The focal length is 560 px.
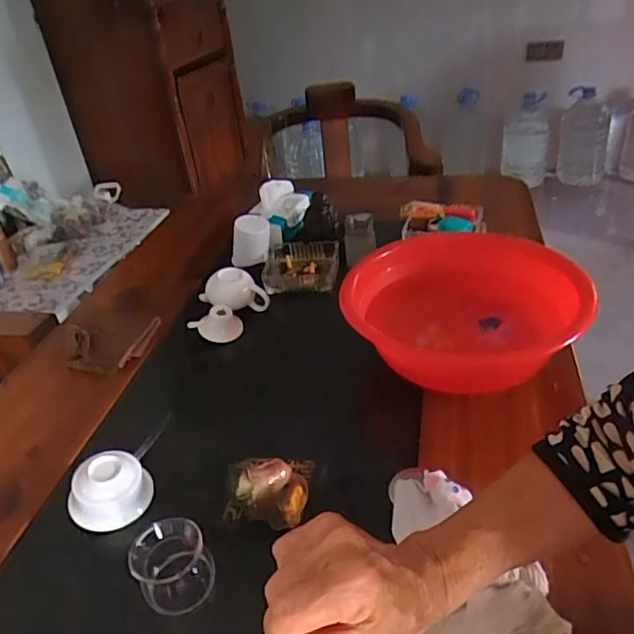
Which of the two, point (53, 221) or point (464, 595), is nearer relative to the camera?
point (464, 595)

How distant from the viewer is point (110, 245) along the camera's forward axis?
1.476 m

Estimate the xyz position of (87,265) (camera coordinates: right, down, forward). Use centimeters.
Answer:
(-56.9, -12.9, 138.5)

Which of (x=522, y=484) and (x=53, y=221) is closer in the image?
(x=522, y=484)

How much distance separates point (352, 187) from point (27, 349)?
2.185ft

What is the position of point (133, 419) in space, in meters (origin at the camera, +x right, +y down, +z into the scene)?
(-0.233, 0.130, 0.709)

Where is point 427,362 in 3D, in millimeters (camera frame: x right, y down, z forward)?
(121, 50, 612)

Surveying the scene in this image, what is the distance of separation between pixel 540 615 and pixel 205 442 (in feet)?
1.336

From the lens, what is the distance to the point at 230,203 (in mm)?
1188

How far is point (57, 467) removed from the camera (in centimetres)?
66.3

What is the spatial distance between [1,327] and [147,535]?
2.343 feet

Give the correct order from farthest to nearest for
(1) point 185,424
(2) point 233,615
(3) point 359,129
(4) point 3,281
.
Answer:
(3) point 359,129
(4) point 3,281
(1) point 185,424
(2) point 233,615

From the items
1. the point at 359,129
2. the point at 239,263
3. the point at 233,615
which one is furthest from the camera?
the point at 359,129

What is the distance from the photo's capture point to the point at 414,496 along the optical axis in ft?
1.750

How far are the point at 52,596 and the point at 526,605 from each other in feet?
1.353

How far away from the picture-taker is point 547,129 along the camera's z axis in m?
2.637

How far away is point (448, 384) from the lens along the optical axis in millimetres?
631

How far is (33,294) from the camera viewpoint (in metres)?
1.304

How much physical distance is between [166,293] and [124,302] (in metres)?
0.068

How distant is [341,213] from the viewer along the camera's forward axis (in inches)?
40.72

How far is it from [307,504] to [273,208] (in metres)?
0.618

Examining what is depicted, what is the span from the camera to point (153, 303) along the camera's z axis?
0.927 meters

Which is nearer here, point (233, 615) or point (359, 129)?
point (233, 615)
